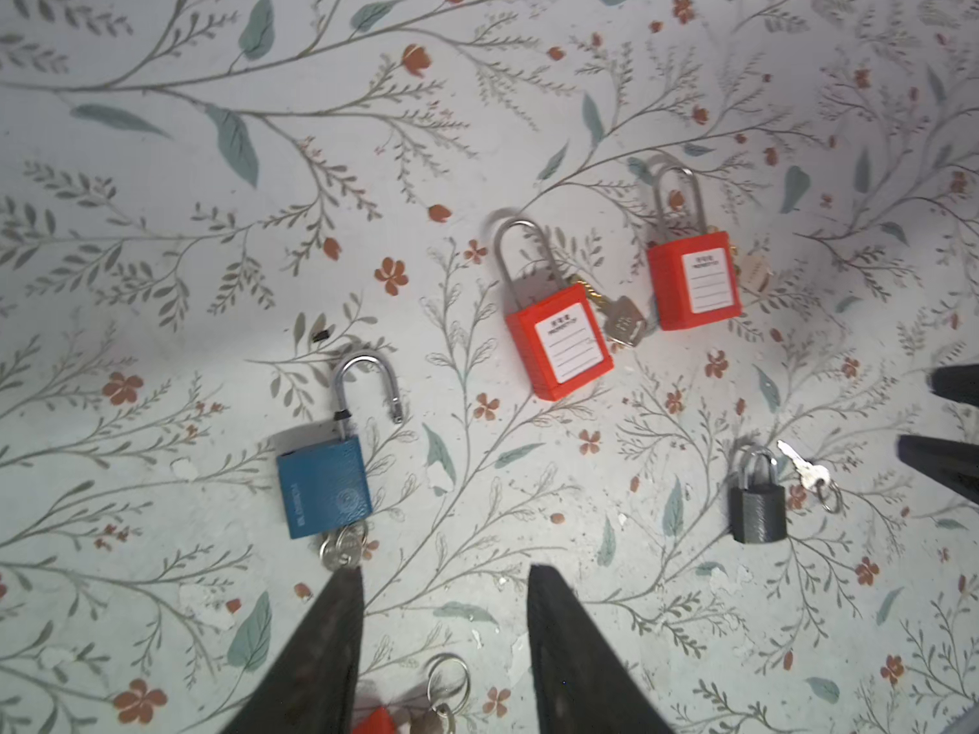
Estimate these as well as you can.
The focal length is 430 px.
With fingers that open to 17 mm, is the matching label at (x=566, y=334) too wide for the gripper to close around it? True or false?
True.

Would a finger opening of 70 mm be wide enough for the small black padlock? True or false?
True.

which way does the small black padlock need to move to get to the blue lock? left or right?
Left.

To get the matching label over to the blue lock, would it have to go right or left in the image?
Left.

To reach the matching label in this image, which way should the small black padlock go vertically?
Up.

The blue lock doesn't move. Which direction in the frame, up or down, does the matching label have to travel to reach it?
Down.

